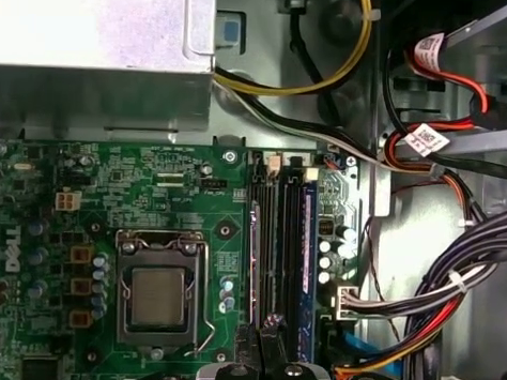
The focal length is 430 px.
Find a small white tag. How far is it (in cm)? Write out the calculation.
Pixel: (420, 140)
Edge pixels: (414, 129), (437, 150)
Size in the image = sqrt((437 - 414)**2 + (150 - 129)**2) = 31 px
True size ~ 1.4 cm
Depth = focal length * true size / size in the image = 430 * 1.4 / 31 = 19.4 cm
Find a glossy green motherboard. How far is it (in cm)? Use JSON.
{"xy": [52, 192], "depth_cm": 24.3}
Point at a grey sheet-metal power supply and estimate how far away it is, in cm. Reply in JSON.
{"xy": [52, 20], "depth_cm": 10.5}
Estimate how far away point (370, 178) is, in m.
0.266
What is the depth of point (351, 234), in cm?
24.9
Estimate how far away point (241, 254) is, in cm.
25.2
